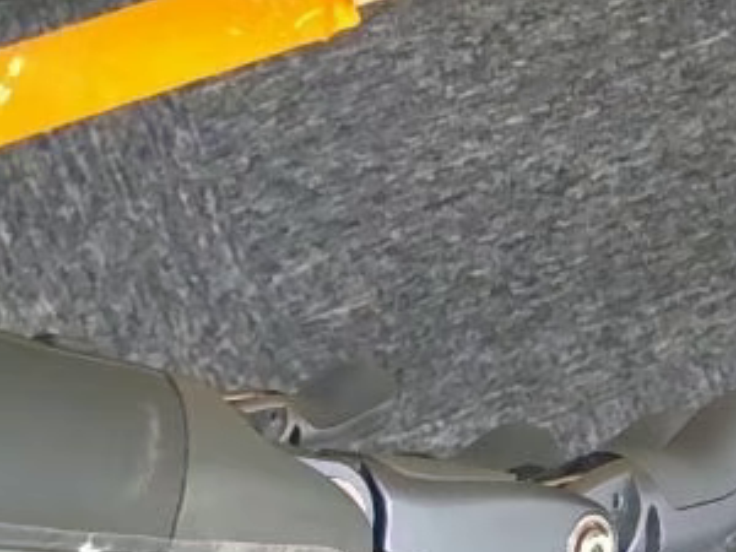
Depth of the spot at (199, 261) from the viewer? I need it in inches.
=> Approximately 29.6 inches.
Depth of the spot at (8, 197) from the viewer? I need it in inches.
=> Approximately 29.4 inches.
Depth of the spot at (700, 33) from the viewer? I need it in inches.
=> Approximately 28.8 inches.
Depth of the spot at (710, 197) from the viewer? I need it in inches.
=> Approximately 29.3 inches.
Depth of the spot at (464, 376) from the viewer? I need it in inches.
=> Approximately 29.9 inches.
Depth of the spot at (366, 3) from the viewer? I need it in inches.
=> Approximately 28.8 inches.
